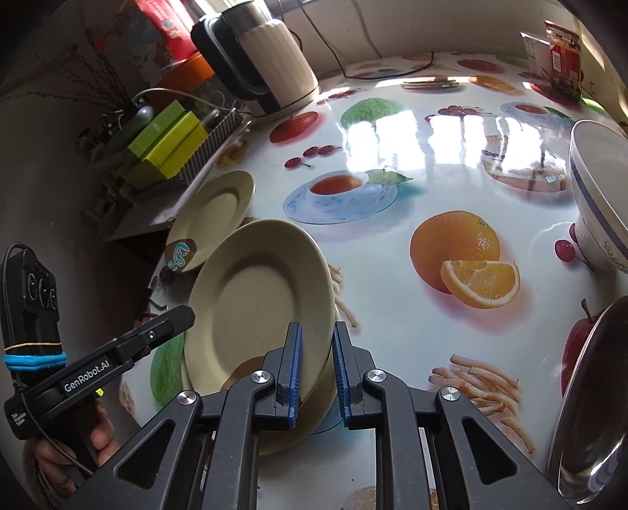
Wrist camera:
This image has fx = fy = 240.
Give the depth of the surface at x=227, y=255 relative to the camera. In m, please. 0.185 meters.
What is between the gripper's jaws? The edge of a beige plate
Does the surface at x=430, y=367 lie beyond 0.06 meters of the camera? Yep.
Quick one: the surface at x=292, y=414 nearer the lens than the surface at x=383, y=239? Yep.
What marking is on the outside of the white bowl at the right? Dark blue stripes near the rim
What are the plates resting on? They are on a table with a shiny white cover printed with fruit and teacups.
So how far away from us is the glossy fruit-print tablecloth near x=432, y=188 in this picture? In m, please. 0.169 meters.
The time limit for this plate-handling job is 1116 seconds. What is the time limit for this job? 1116 seconds
